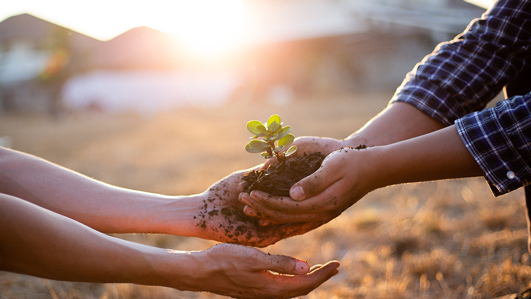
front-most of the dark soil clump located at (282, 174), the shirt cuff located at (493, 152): the shirt cuff
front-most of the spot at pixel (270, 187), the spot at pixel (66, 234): the spot at pixel (66, 234)
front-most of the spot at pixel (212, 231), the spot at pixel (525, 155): the spot at pixel (525, 155)
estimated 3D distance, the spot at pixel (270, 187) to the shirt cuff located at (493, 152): 27.8 centimeters
